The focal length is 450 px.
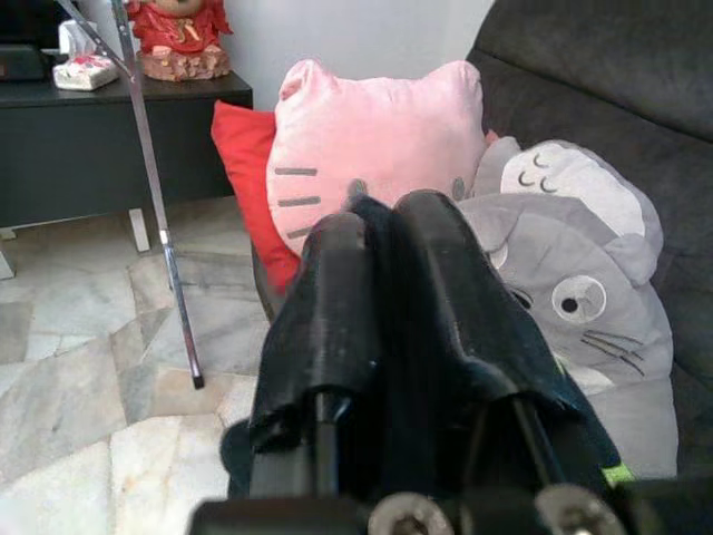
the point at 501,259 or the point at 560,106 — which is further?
the point at 560,106

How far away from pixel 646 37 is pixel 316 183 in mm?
638

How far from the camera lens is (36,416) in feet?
3.364

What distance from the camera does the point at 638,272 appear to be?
1.786 ft

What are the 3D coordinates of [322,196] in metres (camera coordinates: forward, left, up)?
(0.738, 0.054, 0.104)

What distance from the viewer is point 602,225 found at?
58.1 cm

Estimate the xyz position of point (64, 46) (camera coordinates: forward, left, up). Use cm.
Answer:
(118.1, 76.3, 56.0)

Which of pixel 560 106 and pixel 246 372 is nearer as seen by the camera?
pixel 560 106

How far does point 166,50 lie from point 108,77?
18.2 centimetres

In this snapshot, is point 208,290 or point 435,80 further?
point 208,290

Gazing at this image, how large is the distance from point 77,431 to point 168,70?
0.995 m

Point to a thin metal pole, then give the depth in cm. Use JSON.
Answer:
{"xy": [157, 190], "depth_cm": 100.7}

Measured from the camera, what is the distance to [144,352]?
3.938ft

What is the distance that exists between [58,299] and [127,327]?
10.51 inches

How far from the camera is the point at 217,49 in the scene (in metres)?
1.387

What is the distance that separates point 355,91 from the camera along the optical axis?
2.507 ft

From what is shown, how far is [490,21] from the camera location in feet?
3.546

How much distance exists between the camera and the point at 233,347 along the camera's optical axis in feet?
4.065
